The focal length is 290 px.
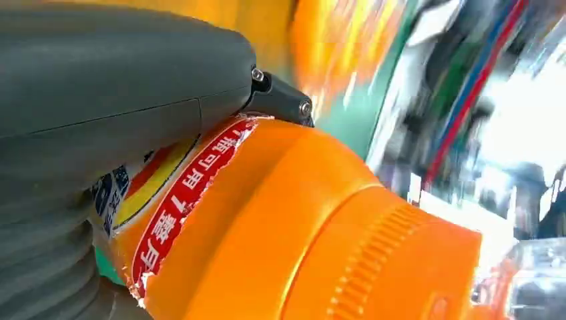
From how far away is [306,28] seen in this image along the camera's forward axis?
43.1cm

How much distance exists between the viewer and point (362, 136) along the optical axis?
869 millimetres

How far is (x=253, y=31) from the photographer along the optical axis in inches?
14.17
